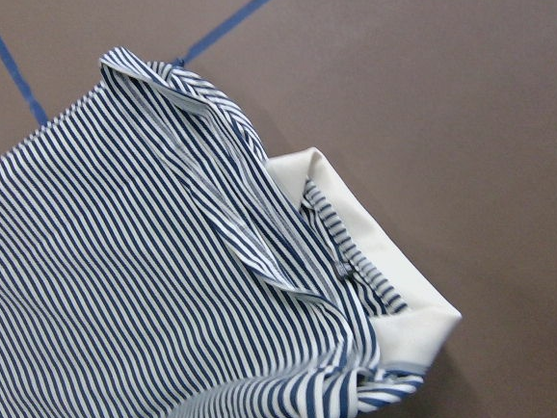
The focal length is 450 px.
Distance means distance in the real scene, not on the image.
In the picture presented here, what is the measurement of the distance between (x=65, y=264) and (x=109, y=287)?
42mm

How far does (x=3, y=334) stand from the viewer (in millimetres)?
354

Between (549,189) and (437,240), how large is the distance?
7.9 cm

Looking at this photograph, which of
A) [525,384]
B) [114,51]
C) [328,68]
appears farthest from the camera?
[114,51]

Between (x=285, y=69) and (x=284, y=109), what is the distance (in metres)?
0.03

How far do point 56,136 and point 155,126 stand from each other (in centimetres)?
8.8

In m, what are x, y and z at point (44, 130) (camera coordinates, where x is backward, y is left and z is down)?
(-0.370, 0.194, -0.065)

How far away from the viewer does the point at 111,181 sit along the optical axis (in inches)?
13.61

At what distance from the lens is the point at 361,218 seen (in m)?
0.30

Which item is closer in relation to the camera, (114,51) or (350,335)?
(350,335)

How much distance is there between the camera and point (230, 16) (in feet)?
1.18

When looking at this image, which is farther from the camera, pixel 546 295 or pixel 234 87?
pixel 234 87

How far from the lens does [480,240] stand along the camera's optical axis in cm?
29.9

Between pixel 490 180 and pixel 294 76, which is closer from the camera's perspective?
pixel 490 180

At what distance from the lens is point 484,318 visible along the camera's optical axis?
291 millimetres

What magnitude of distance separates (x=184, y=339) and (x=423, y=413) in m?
0.17

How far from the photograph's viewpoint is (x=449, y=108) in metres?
0.32

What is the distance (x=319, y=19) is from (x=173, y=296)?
237mm

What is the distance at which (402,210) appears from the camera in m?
0.31

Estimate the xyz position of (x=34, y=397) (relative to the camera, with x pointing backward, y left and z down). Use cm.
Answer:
(-34.0, 18.8, 14.5)

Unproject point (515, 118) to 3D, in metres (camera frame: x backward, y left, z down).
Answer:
(-0.306, -0.162, -0.062)

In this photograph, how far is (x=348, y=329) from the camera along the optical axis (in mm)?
293

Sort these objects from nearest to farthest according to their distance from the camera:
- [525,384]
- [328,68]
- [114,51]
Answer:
[525,384], [328,68], [114,51]
